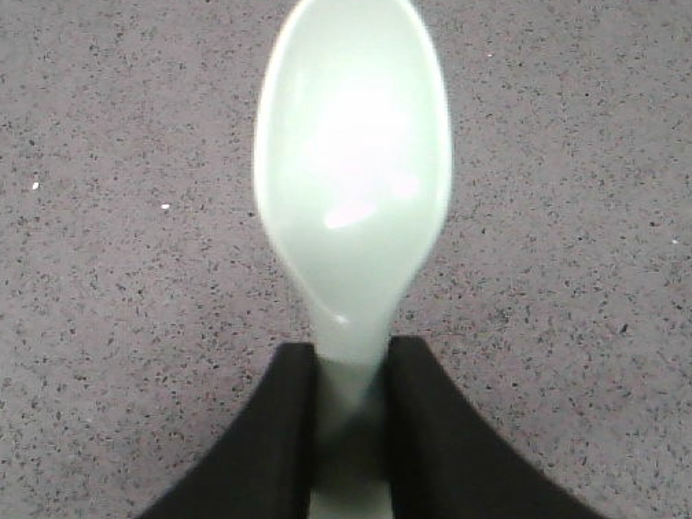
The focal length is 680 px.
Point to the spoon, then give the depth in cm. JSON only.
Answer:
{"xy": [350, 164], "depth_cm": 11.5}

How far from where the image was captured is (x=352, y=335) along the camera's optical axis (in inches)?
4.53

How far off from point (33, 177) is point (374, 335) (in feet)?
1.121

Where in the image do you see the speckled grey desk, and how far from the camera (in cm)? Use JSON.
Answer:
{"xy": [639, 122], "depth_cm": 42.6}

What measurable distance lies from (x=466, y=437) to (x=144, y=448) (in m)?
0.287

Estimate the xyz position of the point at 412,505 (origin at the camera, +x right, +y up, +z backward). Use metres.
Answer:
(0.009, -0.033, -0.094)

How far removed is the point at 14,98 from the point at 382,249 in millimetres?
378

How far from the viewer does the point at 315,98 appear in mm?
113

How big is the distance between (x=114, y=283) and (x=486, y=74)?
0.262 meters

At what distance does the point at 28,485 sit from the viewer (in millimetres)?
333

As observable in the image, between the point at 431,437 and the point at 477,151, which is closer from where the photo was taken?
the point at 431,437

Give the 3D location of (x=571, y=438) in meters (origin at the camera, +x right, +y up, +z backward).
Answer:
(0.113, -0.089, -0.351)

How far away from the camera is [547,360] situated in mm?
366

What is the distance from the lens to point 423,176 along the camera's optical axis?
115 mm

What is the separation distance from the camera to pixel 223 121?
0.416 m

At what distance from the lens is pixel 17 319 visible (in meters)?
0.363

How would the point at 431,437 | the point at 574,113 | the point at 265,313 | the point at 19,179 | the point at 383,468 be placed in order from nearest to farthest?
the point at 431,437 < the point at 383,468 < the point at 265,313 < the point at 19,179 < the point at 574,113

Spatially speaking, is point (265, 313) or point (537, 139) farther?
point (537, 139)

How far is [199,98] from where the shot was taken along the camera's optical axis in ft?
1.384
